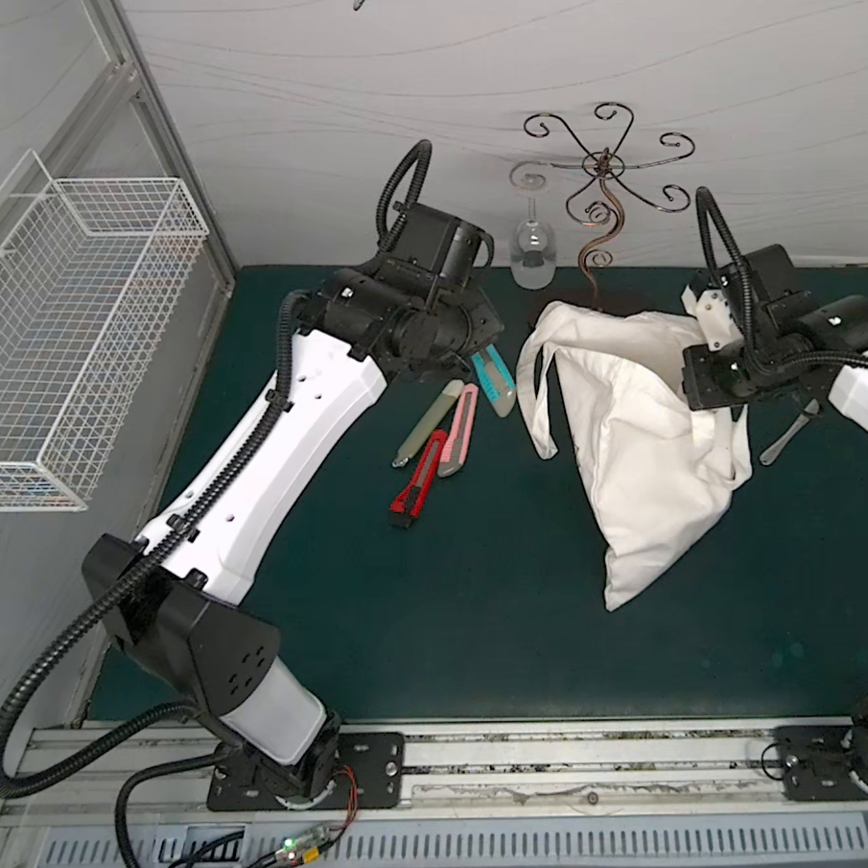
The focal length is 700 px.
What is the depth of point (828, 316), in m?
0.569
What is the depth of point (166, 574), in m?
0.420
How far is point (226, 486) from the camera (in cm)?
43.9
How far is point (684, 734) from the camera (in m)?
0.789
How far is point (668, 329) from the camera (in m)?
0.842
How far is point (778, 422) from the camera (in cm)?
103.2
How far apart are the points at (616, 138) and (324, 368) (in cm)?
60.7
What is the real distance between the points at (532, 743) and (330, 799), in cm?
21.7
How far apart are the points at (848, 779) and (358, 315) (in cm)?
70.6
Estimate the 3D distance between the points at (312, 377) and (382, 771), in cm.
50.9
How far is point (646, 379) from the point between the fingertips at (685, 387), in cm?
8.2
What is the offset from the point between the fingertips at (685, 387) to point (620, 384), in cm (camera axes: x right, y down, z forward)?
-8.4, -0.8, -6.2
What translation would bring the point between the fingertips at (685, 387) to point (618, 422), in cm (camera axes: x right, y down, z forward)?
-8.6, 3.4, -5.9
